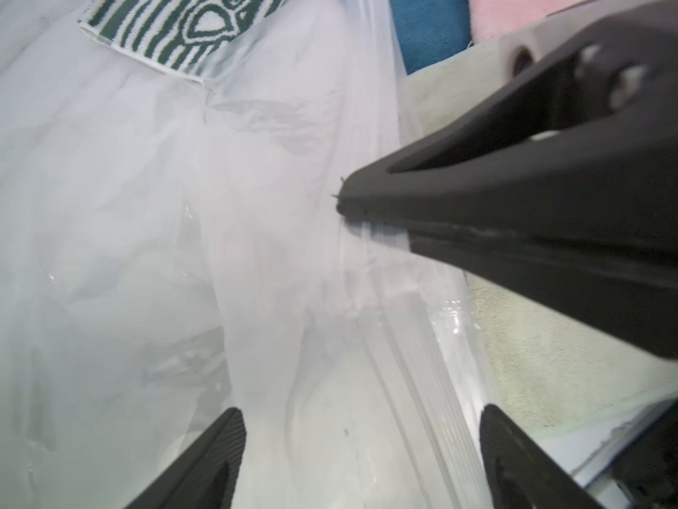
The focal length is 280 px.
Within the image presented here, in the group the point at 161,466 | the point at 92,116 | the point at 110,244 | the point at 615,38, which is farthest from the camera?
the point at 92,116

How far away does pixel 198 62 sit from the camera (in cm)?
29.3

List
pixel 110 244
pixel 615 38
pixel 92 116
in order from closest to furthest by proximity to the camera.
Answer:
pixel 615 38
pixel 110 244
pixel 92 116

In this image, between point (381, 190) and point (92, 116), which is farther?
point (92, 116)

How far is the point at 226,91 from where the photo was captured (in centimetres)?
28.9

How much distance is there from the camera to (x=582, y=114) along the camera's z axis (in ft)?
0.222

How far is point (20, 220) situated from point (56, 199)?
3.2 cm

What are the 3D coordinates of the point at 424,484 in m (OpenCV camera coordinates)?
(0.066, 0.165, 0.215)

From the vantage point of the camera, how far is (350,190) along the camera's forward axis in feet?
0.257

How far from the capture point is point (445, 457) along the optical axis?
8.63 inches

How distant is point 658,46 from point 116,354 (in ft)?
1.050

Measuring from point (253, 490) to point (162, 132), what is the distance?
0.982 feet

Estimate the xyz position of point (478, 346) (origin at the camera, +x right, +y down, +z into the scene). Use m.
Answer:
(0.119, 0.074, 0.238)

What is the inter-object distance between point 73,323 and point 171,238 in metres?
0.097

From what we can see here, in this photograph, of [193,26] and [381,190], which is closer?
[381,190]

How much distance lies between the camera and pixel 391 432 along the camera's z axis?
223mm

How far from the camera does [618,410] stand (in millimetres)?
228

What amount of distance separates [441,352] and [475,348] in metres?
0.029

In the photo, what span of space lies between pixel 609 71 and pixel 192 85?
13.04 inches

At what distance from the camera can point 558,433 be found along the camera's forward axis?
0.224 meters

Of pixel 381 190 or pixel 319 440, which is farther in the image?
pixel 319 440

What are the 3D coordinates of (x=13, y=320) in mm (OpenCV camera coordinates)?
(-262, 50, 240)

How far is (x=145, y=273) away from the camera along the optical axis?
0.249 metres
